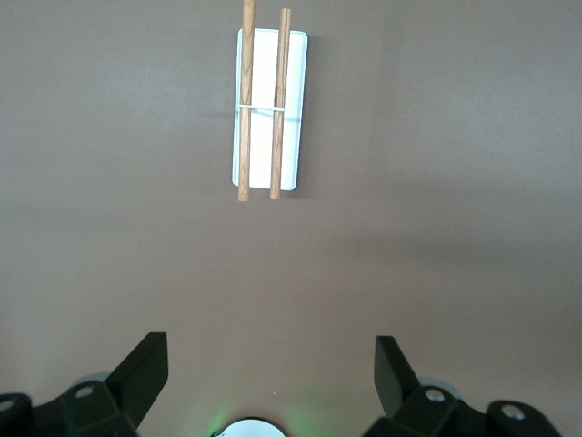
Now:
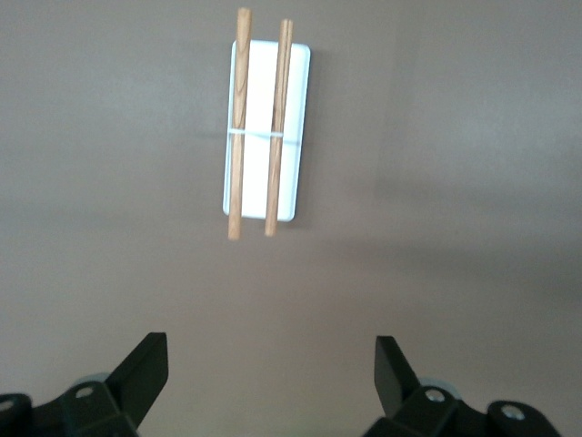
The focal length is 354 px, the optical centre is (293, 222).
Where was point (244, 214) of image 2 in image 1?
[251, 184]
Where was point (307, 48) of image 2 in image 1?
[305, 34]
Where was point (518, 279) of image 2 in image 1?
[499, 240]
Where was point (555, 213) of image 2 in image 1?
[530, 179]
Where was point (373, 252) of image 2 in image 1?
[367, 218]
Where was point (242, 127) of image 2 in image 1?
[249, 103]
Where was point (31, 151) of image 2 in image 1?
[60, 133]
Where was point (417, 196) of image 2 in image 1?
[406, 166]
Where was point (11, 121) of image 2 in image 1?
[43, 106]
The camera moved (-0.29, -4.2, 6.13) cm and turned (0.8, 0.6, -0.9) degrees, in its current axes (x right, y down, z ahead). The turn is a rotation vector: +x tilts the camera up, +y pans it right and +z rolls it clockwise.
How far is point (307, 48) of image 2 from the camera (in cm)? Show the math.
In image 1: (305, 34)
Lens distortion: small
With the camera's turn undone = (305, 34) rotated by (-0.8, -0.6, 0.9) degrees = (304, 41)
Shift in y = 41 - 48 = -7 px, too small to triangulate
Depth ~ 46.0 cm
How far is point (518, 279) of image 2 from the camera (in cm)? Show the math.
In image 1: (499, 240)
Lens distortion: small
With the camera's turn undone = (499, 240) rotated by (-0.8, -0.6, 0.9) degrees = (494, 248)
Shift in y = 248 - 279 = -31 px
Pixels from centre = 248 - 222 = 26 px
Depth = (focal length * move down - pixels from centre * move ahead) / shift = (354 * (-4.2) - 26 * 6.13) / (-31) = (-1486.8 - 159.38) / (-31) = -1646.18 / (-31) = 53.1 cm
